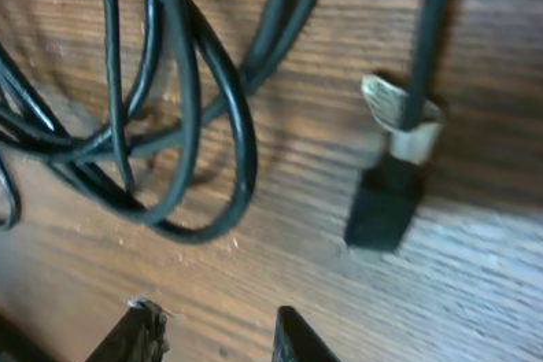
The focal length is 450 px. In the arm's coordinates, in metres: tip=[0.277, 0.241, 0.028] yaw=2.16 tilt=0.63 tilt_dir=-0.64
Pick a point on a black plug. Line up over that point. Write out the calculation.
Black plug: at (387, 199)
Where the gripper would land: (304, 226)
Offset right in the image ≈ 0.020 m
Offset up in the image ≈ 0.024 m
Image right, in the arm's axes = (cos(yaw), sin(yaw)) = (cos(2.16), sin(2.16)) = (-0.556, 0.831)
Image up, in the arm's axes = (-sin(yaw), cos(yaw)) = (-0.831, -0.556)
Move = offset right * image right + offset up * image up = 0.020 * (-0.556, 0.831) + 0.024 * (-0.831, -0.556) = (-0.031, 0.003) m
New position = tip + move = (0.277, 0.241) + (-0.031, 0.003) = (0.246, 0.244) m
Distance to move = sqrt((-0.031)^2 + 0.003^2) = 0.031 m
Lined up before the move (within 0.02 m)? 0.031 >= 0.02, so no
